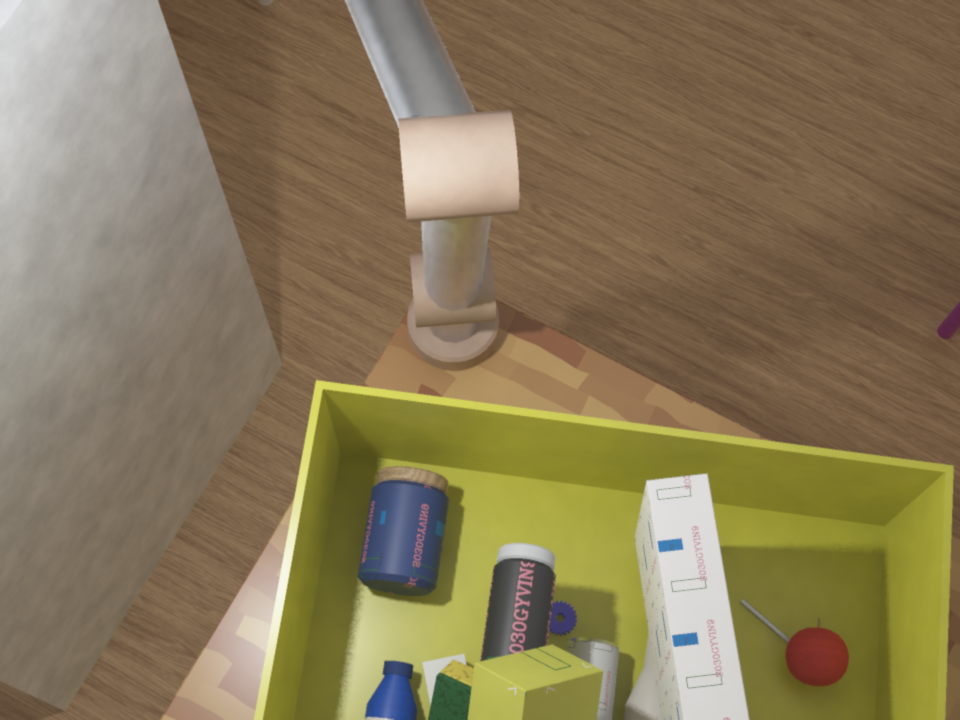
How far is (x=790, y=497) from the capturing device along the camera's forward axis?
1556 mm

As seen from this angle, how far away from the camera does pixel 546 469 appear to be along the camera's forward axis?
62.32 inches

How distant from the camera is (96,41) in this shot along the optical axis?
4.624 ft

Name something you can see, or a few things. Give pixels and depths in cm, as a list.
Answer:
- jar [519,600]: 141.9 cm

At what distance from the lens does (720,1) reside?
2.736 metres

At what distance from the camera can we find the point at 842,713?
1545 mm

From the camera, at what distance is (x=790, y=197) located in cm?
260.7

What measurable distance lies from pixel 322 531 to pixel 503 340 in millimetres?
296

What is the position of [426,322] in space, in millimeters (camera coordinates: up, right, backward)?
(38, -55, -1552)

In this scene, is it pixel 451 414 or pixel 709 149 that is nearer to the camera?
pixel 451 414

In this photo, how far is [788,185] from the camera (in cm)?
261.4

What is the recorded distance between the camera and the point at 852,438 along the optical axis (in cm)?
246.3

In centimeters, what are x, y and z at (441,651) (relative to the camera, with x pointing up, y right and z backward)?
(-30.0, -4.0, -156.2)

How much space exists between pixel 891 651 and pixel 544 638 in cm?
36.4

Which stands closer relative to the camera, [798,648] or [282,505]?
[798,648]

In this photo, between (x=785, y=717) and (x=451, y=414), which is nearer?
(x=451, y=414)

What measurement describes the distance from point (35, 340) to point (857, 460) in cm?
84.6

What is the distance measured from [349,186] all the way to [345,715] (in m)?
1.257
